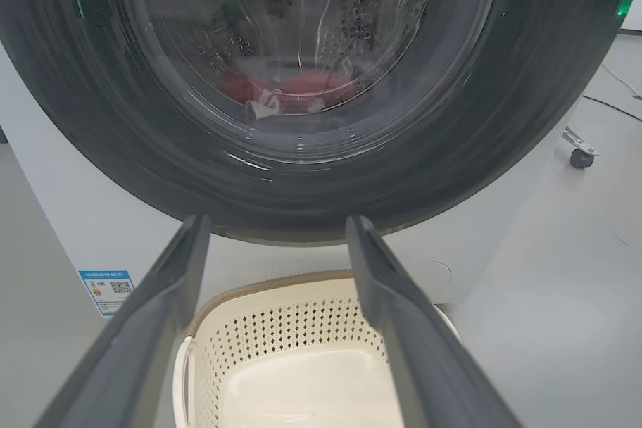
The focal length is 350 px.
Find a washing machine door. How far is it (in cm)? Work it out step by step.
Pixel: (44, 98)
Edges: (24, 83), (588, 83)
Size in the image = 588 − 24 = 564 px
Actual size ≈ 44.6 cm
Depth = focal length × actual size ÷ size in the image = 350 × 44.6 ÷ 564 = 27.7 cm
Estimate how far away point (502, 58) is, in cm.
27.6
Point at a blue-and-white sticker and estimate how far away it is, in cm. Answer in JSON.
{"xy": [107, 290], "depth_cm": 45.0}
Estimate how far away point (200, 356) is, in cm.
36.7
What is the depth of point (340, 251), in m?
0.427
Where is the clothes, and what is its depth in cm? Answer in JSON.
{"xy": [298, 90], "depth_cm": 40.1}
